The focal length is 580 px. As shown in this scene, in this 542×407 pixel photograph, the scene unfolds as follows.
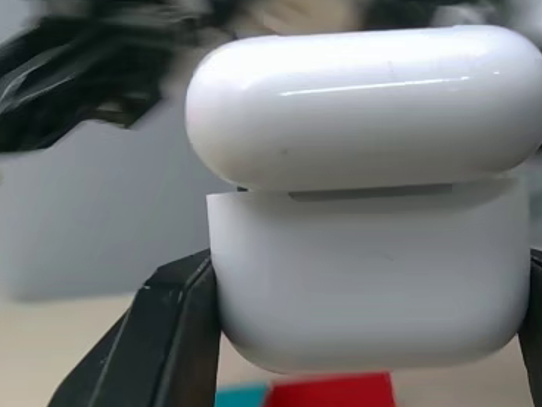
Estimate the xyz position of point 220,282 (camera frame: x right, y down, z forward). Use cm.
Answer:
(-0.8, 1.2, 9.0)

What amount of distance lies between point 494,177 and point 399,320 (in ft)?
0.081

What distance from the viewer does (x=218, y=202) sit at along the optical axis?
0.089 meters

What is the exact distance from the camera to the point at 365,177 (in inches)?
3.08

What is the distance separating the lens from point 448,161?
0.248 ft

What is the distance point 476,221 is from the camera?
0.268 feet

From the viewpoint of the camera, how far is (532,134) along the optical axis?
0.075 metres

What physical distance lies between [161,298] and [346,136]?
0.033m

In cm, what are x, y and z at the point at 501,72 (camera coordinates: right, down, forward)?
(2.9, -1.6, 7.2)

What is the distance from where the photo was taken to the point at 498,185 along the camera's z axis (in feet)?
0.267

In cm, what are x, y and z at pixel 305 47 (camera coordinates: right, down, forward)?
(0.5, -2.0, 7.6)

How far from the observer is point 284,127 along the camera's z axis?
7.4 cm

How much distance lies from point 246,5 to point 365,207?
0.210m

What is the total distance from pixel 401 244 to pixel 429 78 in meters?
0.024

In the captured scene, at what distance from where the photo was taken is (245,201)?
8.7 centimetres

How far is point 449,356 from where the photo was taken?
0.084 metres

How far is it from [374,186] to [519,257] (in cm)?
2.4
